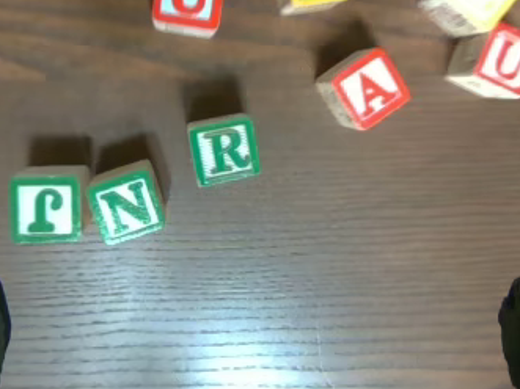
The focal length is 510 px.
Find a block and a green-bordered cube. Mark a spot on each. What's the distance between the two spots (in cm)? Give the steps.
Block: pixel (363, 88), depth ≈ 24.4 cm
Green-bordered cube: pixel (223, 137), depth ≈ 23.6 cm
Gap across the image ≈ 7.0 cm
Depth gap = 24.4 − 23.6 = 0.8 cm
Straight-line distance = √(gap across the image² + depth gap²) = √(7.0² + 0.8²) = 7.0 cm
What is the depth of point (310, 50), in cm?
27.0
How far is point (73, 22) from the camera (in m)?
0.25
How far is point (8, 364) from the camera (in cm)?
25.9
